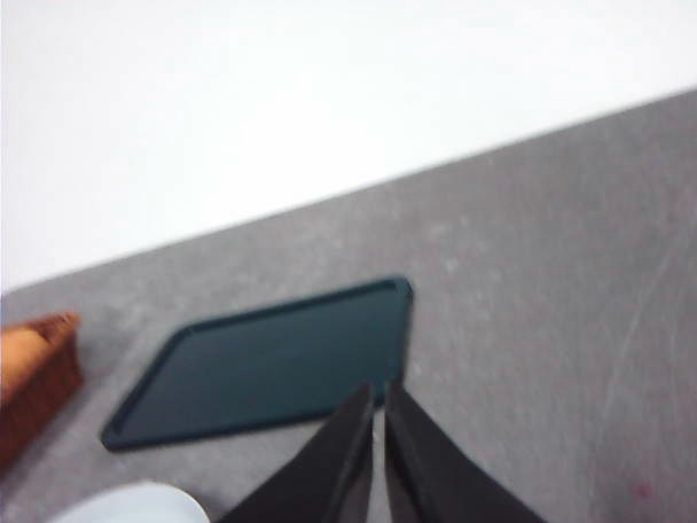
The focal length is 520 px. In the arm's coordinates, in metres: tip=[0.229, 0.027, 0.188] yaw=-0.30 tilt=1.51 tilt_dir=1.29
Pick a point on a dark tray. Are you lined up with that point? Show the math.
Dark tray: pixel (265, 372)
Going straight down, the gripper lands: below the image
Error right in the image ≈ -0.155 m
Error up in the image ≈ 0.264 m
Image right, in the arm's axes = (cos(yaw), sin(yaw)) = (cos(-0.30), sin(-0.30)) = (0.955, -0.296)
Image up, in the arm's axes = (-sin(yaw), cos(yaw)) = (0.296, 0.955)
Move = error right × image right + error up × image up = -0.155 × (0.955, -0.296) + 0.264 × (0.296, 0.955) = (-0.070, 0.298) m
New position = tip + move = (0.229, 0.027) + (-0.070, 0.298) = (0.159, 0.325) m
Distance to move = √((-0.070)² + 0.298²) = 0.306 m
Lined up (within 0.02 m)? 0.306 ≥ 0.02, so no
